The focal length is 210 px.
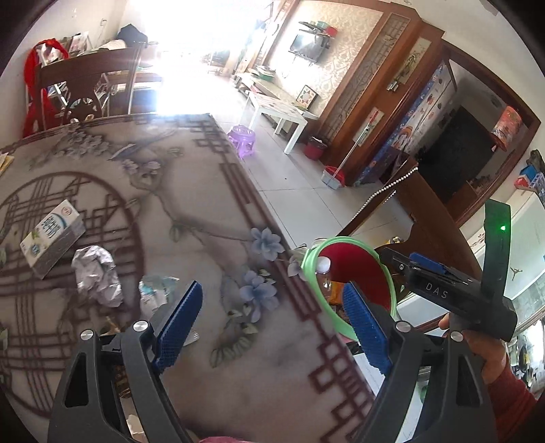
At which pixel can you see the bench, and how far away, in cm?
(191,211), 32.7 cm

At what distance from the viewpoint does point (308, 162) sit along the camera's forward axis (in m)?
2.290

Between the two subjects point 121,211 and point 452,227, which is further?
point 452,227

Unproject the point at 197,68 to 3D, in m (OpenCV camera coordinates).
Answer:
(-1.668, -3.552, 3.388)

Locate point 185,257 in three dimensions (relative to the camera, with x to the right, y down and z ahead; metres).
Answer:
(-0.123, 0.040, 0.276)

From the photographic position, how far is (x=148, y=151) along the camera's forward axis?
37.2 cm

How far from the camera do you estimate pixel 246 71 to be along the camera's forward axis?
3.346m

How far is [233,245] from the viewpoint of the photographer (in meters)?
0.322

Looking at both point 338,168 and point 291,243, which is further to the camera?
point 338,168

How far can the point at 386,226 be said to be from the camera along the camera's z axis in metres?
2.164

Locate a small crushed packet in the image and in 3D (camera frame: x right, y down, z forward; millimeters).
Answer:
(153, 291), at (-130, 68, 195)

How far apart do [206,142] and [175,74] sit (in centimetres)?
396.5

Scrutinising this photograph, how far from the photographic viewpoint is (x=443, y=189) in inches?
105.47

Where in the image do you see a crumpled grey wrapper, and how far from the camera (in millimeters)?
(97,271), 170 millimeters

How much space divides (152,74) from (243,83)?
2329 mm

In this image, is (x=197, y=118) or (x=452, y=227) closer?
(x=452, y=227)

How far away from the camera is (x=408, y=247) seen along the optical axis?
0.454 meters

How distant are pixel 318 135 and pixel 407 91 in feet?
4.167

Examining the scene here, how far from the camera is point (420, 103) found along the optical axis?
1.529 meters

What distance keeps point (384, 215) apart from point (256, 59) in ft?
12.040
